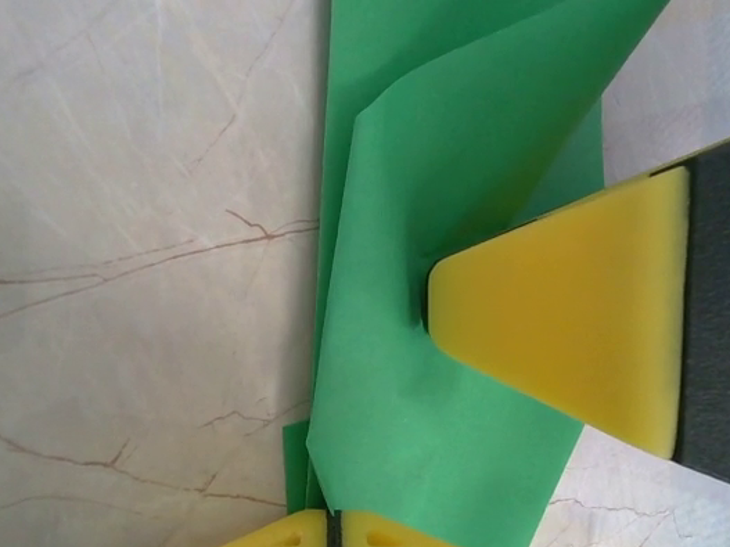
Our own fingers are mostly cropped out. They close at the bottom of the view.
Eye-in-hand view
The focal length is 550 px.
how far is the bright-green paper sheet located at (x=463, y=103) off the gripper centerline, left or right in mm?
23 mm right

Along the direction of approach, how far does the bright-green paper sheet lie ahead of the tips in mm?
37 mm

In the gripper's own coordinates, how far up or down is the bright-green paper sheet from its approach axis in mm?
67 mm up

